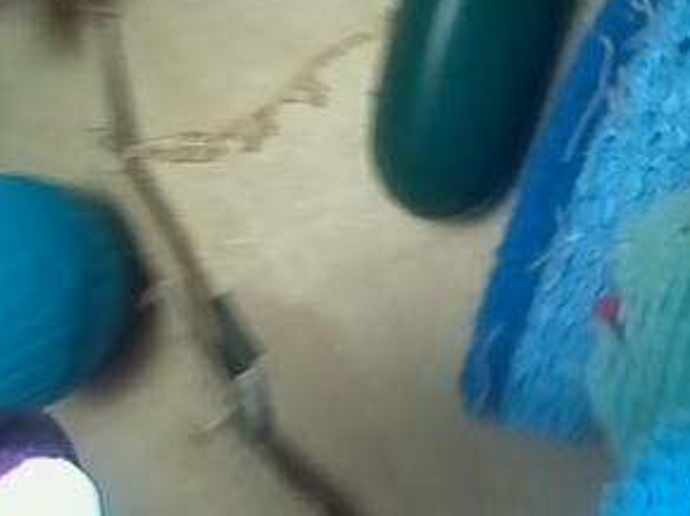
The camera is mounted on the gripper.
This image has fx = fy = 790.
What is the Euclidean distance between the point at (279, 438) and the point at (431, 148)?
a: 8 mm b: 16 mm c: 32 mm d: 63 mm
d
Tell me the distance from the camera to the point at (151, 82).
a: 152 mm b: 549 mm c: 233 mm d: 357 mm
a
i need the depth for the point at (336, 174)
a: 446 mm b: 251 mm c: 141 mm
c
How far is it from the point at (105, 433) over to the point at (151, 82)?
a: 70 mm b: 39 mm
a
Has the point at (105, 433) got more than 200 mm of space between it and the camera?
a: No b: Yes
a
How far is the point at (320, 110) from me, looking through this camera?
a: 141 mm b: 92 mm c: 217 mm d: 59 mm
a
